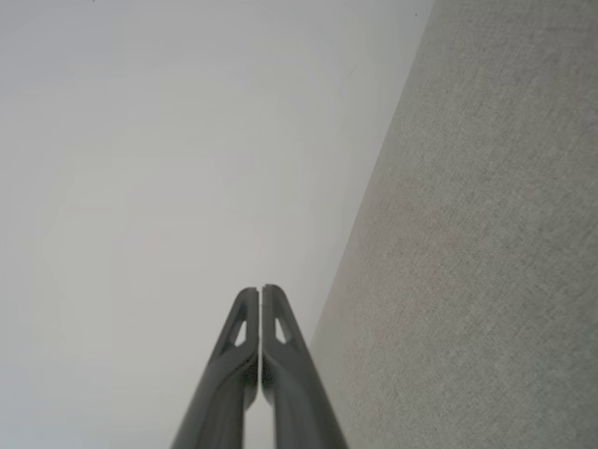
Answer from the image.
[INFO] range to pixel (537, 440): 16.9 centimetres
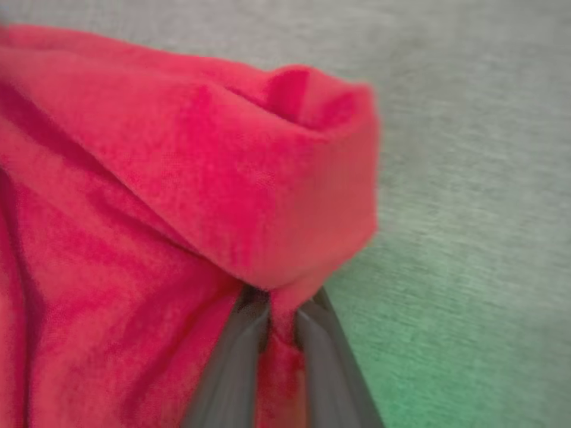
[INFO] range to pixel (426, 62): 9.4 centimetres
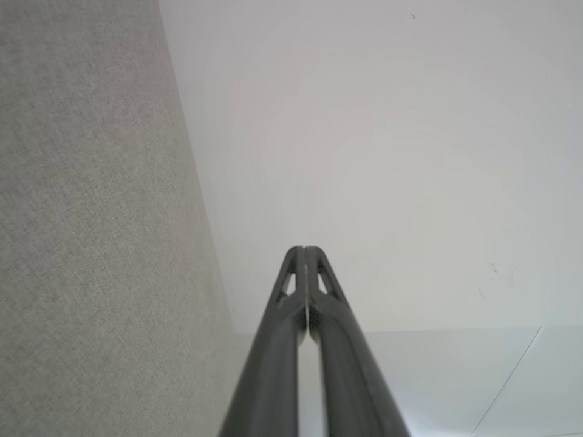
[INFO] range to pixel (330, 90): 49.9 centimetres
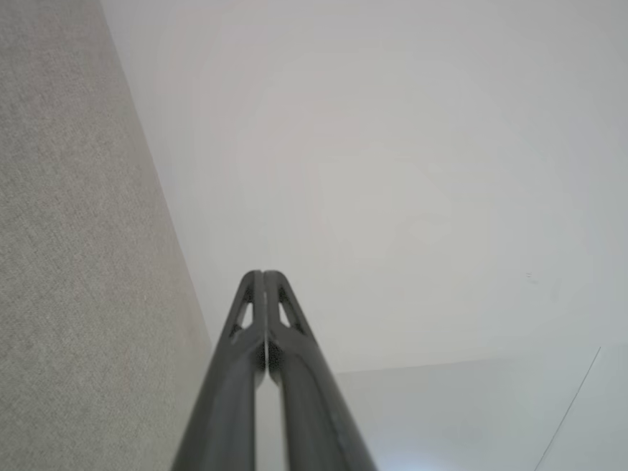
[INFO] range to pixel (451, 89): 51.4 centimetres
